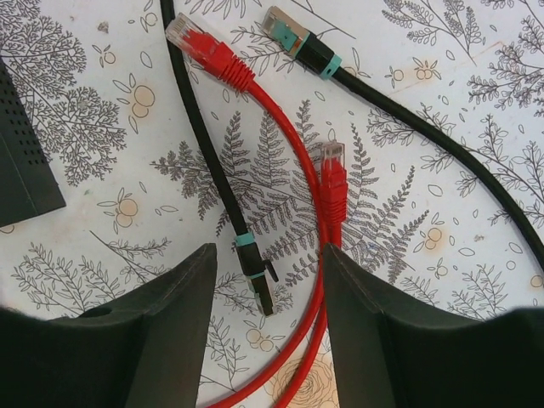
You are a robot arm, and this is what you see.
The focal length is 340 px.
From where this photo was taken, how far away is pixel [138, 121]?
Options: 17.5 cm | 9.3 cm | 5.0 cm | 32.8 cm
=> 17.5 cm
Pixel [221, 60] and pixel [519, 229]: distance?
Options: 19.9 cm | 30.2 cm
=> 19.9 cm
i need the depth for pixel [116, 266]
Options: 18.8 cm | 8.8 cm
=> 18.8 cm
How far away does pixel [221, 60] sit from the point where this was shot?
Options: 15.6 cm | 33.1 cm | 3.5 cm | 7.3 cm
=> 15.6 cm
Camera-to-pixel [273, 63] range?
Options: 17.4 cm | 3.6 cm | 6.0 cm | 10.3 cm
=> 17.4 cm
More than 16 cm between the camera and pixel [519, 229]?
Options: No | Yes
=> Yes
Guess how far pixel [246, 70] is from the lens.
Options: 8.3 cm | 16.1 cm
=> 16.1 cm
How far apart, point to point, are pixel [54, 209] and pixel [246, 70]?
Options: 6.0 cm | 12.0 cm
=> 12.0 cm
